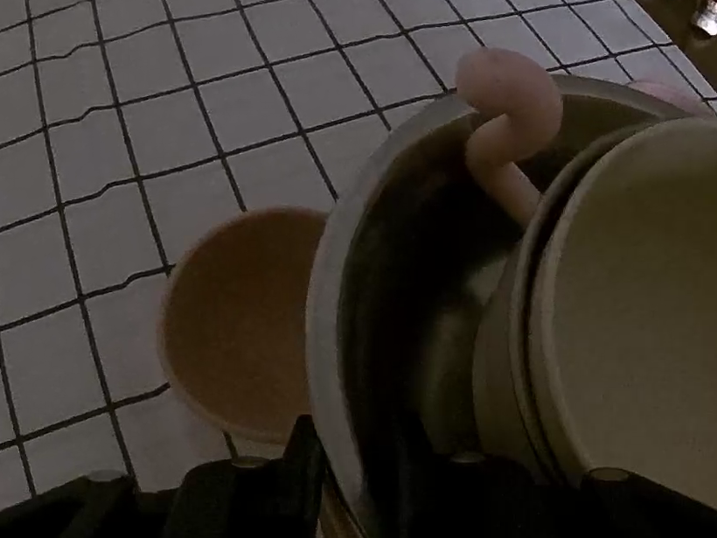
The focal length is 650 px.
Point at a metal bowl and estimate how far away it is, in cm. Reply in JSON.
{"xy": [411, 255], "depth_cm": 17.4}
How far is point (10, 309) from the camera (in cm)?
23.7
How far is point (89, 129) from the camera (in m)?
0.283
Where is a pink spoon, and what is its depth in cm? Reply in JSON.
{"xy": [518, 98], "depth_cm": 15.4}
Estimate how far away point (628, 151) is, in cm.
14.3
